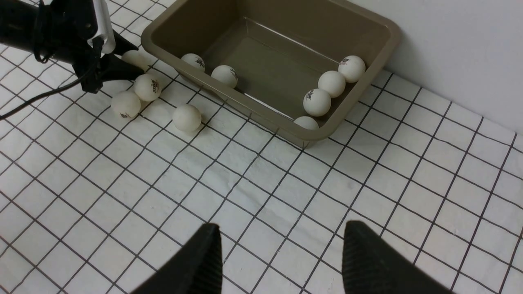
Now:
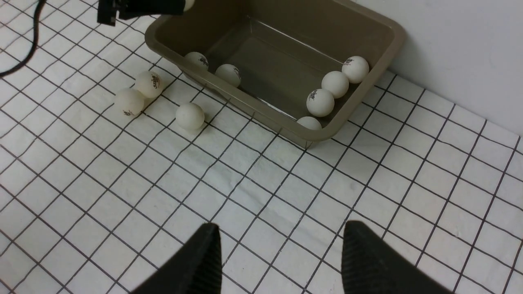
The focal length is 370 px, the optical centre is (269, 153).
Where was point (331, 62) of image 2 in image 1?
[328, 62]
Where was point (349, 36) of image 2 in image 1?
[344, 35]
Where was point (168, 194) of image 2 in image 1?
[166, 196]
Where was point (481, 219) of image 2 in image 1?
[478, 216]
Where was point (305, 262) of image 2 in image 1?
[303, 262]
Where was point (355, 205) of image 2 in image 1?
[352, 204]
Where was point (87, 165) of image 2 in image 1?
[84, 167]
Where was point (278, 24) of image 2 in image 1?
[274, 25]
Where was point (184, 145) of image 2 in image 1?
[181, 146]
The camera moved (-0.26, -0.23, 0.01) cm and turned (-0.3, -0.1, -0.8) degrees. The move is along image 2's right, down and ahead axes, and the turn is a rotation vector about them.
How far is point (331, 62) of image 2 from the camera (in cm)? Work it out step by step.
Same point in image 1: (328, 62)
Lens distortion: small
Without the rotation = (328, 62) rotated by (0.3, 0.1, 0.8) degrees = (330, 61)
Parallax in x = 330 - 331 = -1 px, too small to triangulate
Depth ~ 60.3 cm
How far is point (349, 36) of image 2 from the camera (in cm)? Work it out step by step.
Same point in image 1: (344, 35)
Lens distortion: small
Without the rotation = (344, 35) rotated by (0.3, 0.1, 0.8) degrees = (346, 34)
Parallax in x = 346 - 349 = -3 px, too small to triangulate
Depth ~ 56.2 cm
